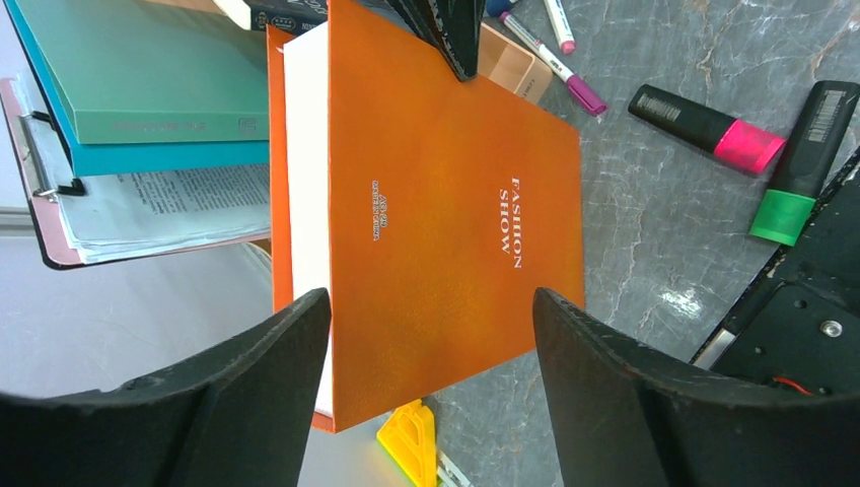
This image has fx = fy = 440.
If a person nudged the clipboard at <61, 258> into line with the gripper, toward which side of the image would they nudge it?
Right.

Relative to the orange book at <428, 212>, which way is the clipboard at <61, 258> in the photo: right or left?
Left.

